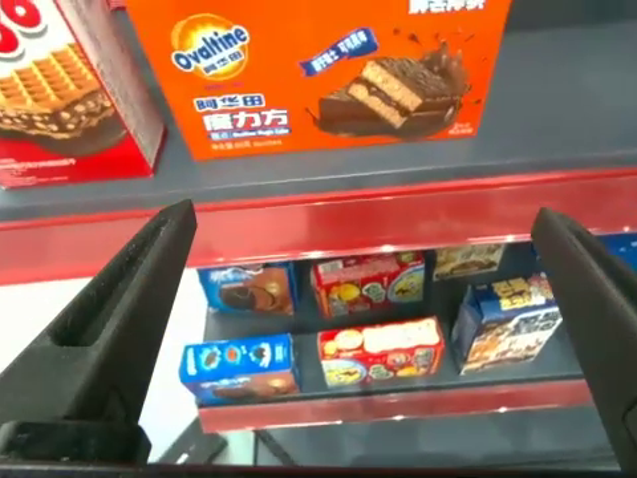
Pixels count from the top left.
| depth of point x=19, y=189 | 0.266 metres |
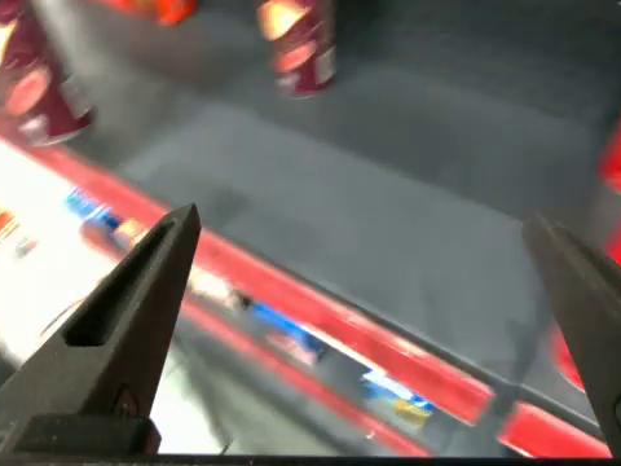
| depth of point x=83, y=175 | 0.475 metres |
